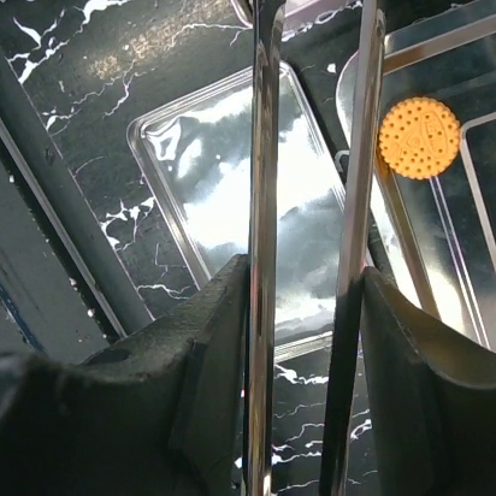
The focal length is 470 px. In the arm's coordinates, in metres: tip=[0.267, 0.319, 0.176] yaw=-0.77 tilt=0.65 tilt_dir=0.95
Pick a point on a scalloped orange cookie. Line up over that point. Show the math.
Scalloped orange cookie: pixel (420, 128)
Where the gripper would land: (337, 184)
Offset right in the picture ≈ 0.051 m
Offset up in the picture ≈ 0.037 m
Picture right, in the arm's axes = (cos(yaw), sin(yaw)) = (cos(-0.77), sin(-0.77)) = (0.718, -0.696)
Picture up, in the arm's axes = (-sin(yaw), cos(yaw)) = (0.696, 0.718)
Move = offset right × picture right + offset up × picture up = 0.051 × (0.718, -0.696) + 0.037 × (0.696, 0.718) = (0.062, -0.009) m
Target = tip + move = (0.267, 0.319) + (0.062, -0.009) = (0.329, 0.310) m
Distance to move = √(0.062² + (-0.009)²) = 0.063 m
Lined up before moving (within 0.02 m)? 0.063 ≥ 0.02, so no
